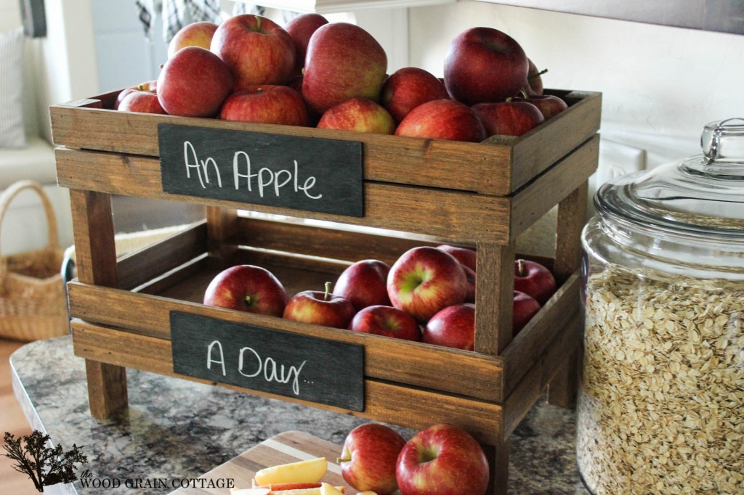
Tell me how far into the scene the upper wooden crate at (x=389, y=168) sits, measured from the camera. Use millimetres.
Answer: roughly 1045 mm
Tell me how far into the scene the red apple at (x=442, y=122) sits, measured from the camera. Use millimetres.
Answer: roughly 1048 mm
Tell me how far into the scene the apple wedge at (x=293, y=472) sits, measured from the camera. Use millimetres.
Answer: roughly 1121 mm
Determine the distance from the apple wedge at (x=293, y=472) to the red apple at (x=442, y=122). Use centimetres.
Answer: roughly 33.8 cm
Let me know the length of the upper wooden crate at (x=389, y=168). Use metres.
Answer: roughly 0.439 m
